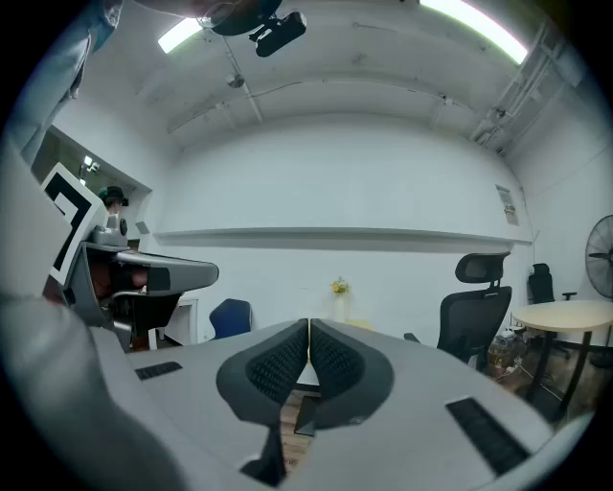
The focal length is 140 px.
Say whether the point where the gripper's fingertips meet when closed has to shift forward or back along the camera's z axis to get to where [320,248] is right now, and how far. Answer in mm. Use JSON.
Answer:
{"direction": "forward", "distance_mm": 1220}

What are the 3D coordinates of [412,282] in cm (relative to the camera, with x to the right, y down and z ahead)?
(94.5, 33.9, 112.3)

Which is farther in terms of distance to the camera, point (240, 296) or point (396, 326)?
point (240, 296)

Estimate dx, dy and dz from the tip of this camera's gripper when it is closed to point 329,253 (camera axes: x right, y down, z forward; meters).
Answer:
(0.198, 0.026, 1.197)

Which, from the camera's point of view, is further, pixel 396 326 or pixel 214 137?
pixel 214 137

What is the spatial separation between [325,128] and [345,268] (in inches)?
66.62

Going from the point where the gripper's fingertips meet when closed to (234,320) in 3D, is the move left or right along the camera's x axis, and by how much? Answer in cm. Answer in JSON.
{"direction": "left", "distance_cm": 66.8}

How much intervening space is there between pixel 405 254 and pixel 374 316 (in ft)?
2.086

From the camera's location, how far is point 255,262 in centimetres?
138.4

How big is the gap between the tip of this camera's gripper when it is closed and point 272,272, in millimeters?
1286

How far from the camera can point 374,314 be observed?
110.7 cm

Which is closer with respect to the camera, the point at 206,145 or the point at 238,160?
the point at 238,160

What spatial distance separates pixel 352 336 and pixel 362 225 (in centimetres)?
116.2

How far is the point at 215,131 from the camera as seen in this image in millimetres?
1788

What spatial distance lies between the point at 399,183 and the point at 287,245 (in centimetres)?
124.5

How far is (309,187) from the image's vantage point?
1.299 meters

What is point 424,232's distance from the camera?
109.9 centimetres

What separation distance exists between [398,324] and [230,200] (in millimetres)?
2031

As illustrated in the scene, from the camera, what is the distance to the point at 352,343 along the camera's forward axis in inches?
2.73

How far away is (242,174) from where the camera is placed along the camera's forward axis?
1.483m

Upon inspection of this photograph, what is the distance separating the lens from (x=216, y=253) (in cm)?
148.0

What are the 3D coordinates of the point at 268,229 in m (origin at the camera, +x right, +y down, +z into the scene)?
(-0.368, -0.144, 1.321)

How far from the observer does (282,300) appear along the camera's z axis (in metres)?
1.252

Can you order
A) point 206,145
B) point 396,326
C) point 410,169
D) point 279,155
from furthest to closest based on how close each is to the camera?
point 206,145
point 279,155
point 410,169
point 396,326

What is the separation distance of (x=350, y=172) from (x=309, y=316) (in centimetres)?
139.6

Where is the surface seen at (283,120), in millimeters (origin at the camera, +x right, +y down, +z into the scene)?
(-342, -1778, 1673)

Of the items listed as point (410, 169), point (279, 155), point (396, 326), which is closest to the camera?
point (396, 326)
